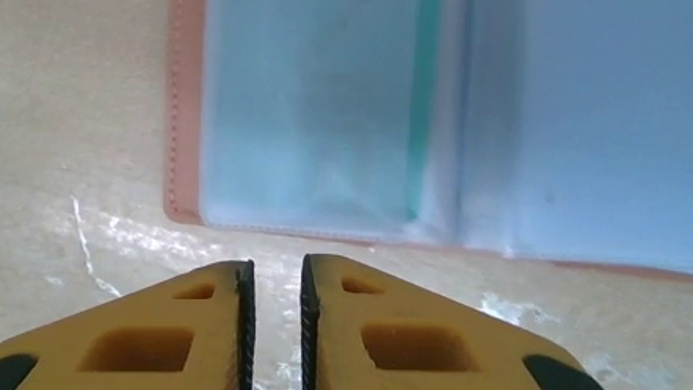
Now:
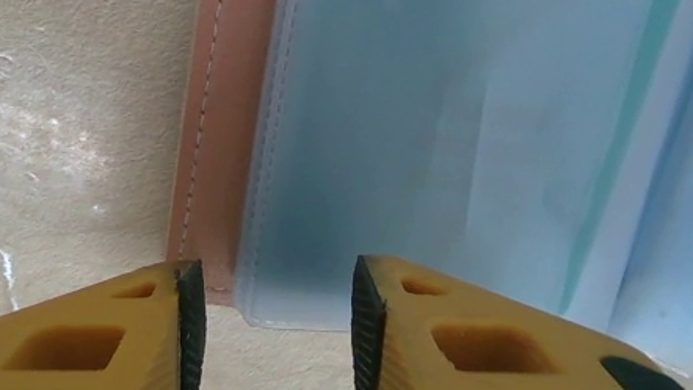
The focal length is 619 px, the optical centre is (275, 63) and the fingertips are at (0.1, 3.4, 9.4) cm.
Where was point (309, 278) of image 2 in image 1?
[244, 197]
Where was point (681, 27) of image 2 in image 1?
[450, 18]
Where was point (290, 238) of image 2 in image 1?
[230, 175]
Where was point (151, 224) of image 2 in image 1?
[154, 177]
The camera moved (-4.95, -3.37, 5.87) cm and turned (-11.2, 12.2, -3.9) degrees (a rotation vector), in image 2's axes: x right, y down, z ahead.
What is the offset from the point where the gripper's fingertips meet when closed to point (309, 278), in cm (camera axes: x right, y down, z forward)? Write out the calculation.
In image 1: (244, 197)
Lens distortion: small
With the camera's turn undone = (244, 197) rotated by (11.2, -12.2, 3.9) degrees = (105, 69)
Shift in y = 69 - 278 = -209 px
Pixels from centre = 69 - 63 = 6 px
Depth = (focal length * move down - pixels from centre * move ahead) / shift = (619 * (-3.37) - 6 * 5.87) / (-209) = (-2086.03 - 35.22) / (-209) = -2121.25 / (-209) = 10.1 cm
Right of the camera = (x - centre x) * depth / focal length = (309 - 275) * 10.1 / 619 = 0.6 cm
Down from the camera = (y - centre y) * depth / focal length = (278 - 63) * 10.1 / 619 = 3.5 cm
Offset = (right, down, depth) - fingertips = (0.6, 3.5, 10.1) - (0.1, 3.4, 9.4) = (0.5, 0.1, 0.7) cm
Would closing now pinch that exact spot? maybe
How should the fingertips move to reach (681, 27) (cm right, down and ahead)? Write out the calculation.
In image 1: (450, 18)
Lens distortion: small
With the camera's turn undone = (450, 18) rotated by (11.2, -12.2, 3.9) degrees = (324, -96)
Shift in x = 324 - 681 = -357 px
Pixels from centre = 324 - 275 = 49 px
Depth = (focal length * move right - pixels from centre * move ahead) / shift = (619 * (-4.95) - 49 * 5.87) / (-357) = (-3064.05 - 287.63) / (-357) = -3351.68 / (-357) = 9.4 cm
Right of the camera = (x - centre x) * depth / focal length = (681 - 275) * 9.4 / 619 = 6.2 cm
Down from the camera = (y - centre y) * depth / focal length = (27 - 63) * 9.4 / 619 = -0.5 cm
Offset = (right, down, depth) - fingertips = (6.2, -0.5, 9.4) - (0.1, 3.4, 9.4) = (6.1, -3.9, 0.0) cm
Would closing now pinch that exact spot? no
